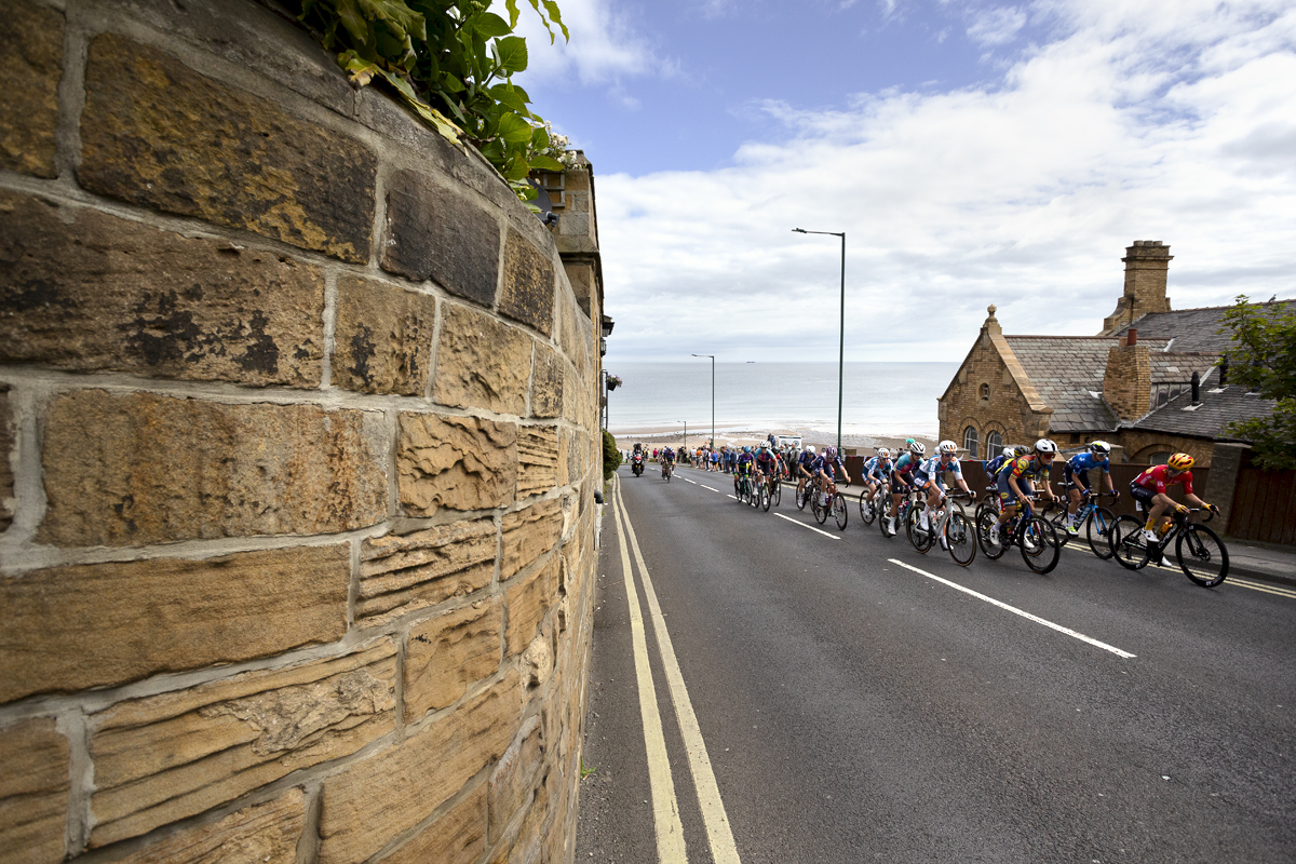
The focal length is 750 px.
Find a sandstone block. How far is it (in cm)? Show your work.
Position in the image: (205, 470)
Endpoints: (44, 468), (383, 470)
Span in the image = √((383 − 44)² + (470 − 468)²) = 339 px
Physical span ≈ 42.0 cm
Depth = focal length × physical span ÷ span in the image = 750 × 42.0 ÷ 339 = 92.9 cm
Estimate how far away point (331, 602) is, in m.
0.953
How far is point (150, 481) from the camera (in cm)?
92.1
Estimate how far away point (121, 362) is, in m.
0.916
